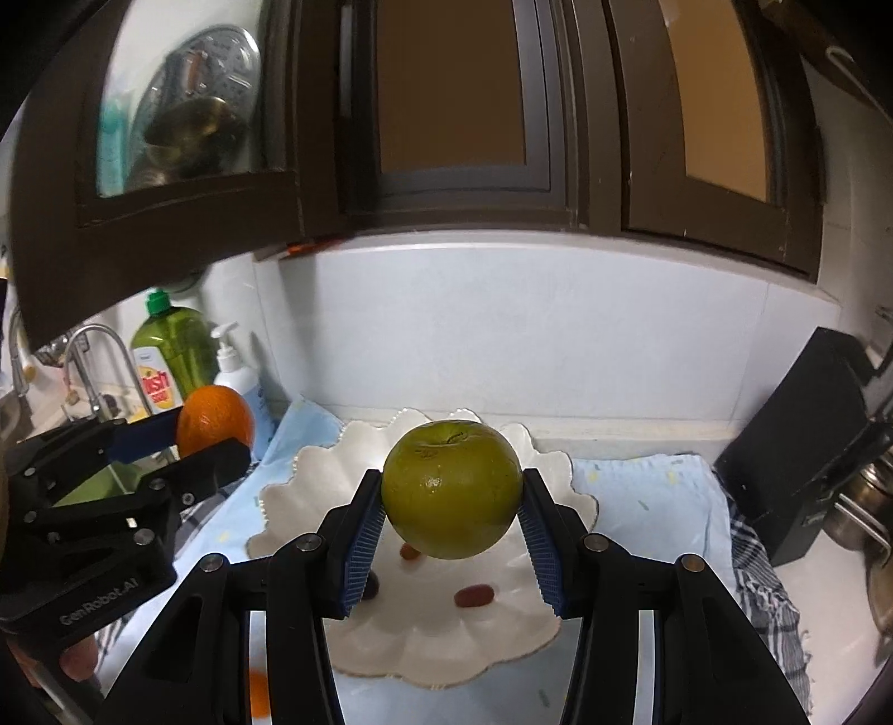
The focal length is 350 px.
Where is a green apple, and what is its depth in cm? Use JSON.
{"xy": [452, 488], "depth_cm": 9.4}
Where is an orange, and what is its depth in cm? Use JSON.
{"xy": [215, 420], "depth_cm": 12.3}
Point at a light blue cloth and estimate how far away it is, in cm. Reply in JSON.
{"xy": [653, 496], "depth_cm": 30.9}
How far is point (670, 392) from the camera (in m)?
0.339
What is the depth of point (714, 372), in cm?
31.6
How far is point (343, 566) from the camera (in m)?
0.071
